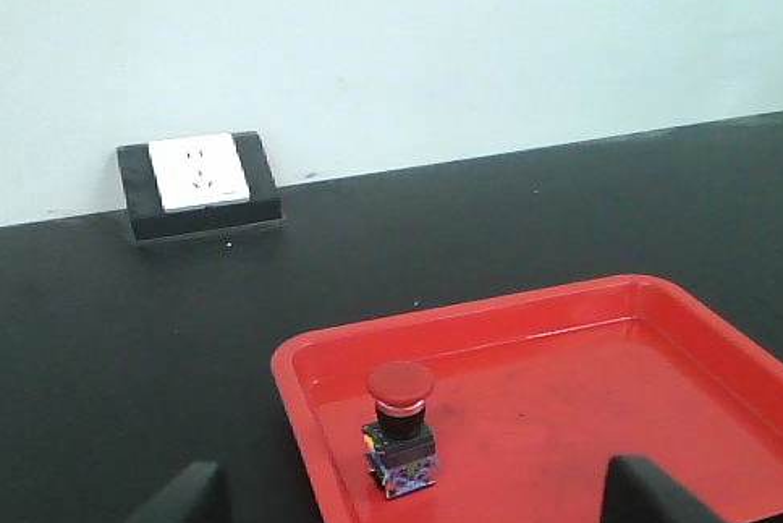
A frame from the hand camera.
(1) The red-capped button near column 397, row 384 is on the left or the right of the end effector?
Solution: The red-capped button near column 397, row 384? left.
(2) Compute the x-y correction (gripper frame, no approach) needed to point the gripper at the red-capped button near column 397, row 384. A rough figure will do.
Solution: Shift 1cm to the left and 13cm down.
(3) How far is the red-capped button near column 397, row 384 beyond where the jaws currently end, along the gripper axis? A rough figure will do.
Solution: 31cm along the approach axis.
